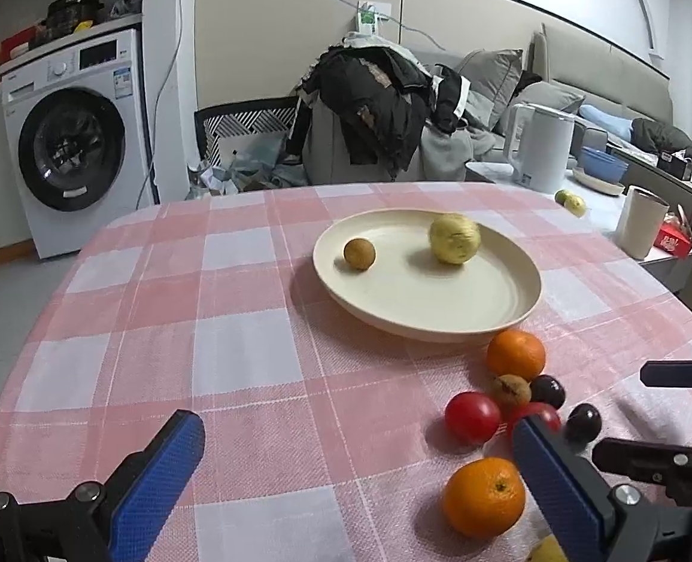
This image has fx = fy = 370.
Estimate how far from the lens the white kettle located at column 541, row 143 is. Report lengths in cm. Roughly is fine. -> 100
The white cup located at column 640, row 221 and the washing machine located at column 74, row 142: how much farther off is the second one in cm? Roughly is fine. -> 70
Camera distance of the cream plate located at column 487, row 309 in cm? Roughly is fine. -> 34
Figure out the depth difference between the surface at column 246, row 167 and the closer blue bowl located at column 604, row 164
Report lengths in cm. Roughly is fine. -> 107
